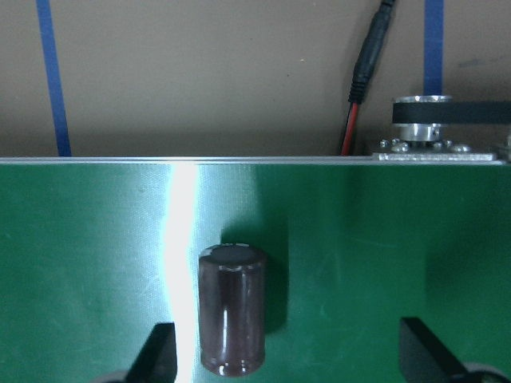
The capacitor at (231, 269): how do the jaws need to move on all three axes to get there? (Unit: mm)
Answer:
left: 23; up: 26; back: 1
